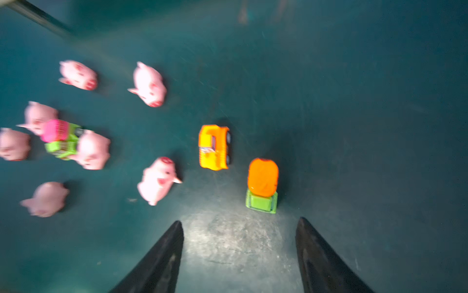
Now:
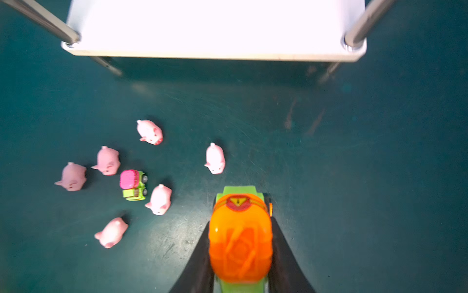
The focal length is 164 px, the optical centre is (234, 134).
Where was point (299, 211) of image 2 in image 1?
[271, 132]
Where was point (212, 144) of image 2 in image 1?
[141, 65]
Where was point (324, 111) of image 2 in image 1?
out of view
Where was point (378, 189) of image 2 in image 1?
[401, 69]
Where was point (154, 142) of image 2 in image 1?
[83, 85]
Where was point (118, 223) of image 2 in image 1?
[50, 185]
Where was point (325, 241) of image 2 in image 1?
[317, 171]
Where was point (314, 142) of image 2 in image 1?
[284, 30]
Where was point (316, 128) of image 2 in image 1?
[284, 10]
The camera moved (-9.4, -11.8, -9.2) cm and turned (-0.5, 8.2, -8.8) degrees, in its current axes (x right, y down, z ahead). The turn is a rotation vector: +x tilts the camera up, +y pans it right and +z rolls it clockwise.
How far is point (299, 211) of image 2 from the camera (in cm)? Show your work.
Match in image 1: (271, 132)
Lens distortion: small, but non-square pixels can throw off triangulation
Estimated depth ~ 27.4 cm
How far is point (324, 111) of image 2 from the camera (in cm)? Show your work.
Match in image 1: out of view, so can't triangulate
Estimated depth ~ 29.3 cm
